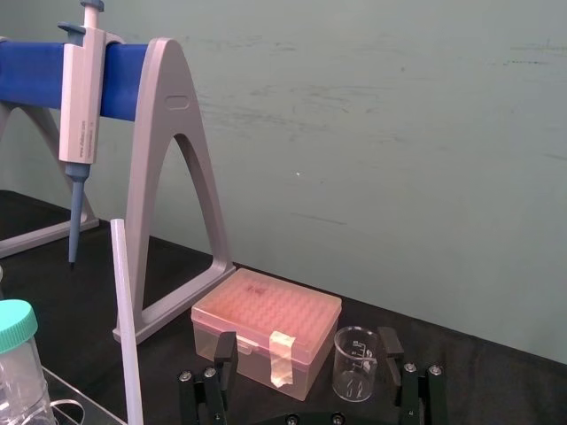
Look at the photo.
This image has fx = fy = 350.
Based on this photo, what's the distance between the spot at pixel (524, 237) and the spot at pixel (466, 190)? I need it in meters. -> Roughly 0.119 meters.
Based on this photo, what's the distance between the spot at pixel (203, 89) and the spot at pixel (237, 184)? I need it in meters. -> Roughly 0.217 meters.
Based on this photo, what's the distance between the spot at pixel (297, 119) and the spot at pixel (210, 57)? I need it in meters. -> Roughly 0.230 meters.
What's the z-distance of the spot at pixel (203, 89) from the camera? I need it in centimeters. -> Around 75.0 centimeters.
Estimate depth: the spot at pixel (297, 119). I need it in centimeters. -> Roughly 68.0 centimeters from the viewpoint.
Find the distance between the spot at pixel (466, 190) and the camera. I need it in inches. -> 23.1 inches or so.
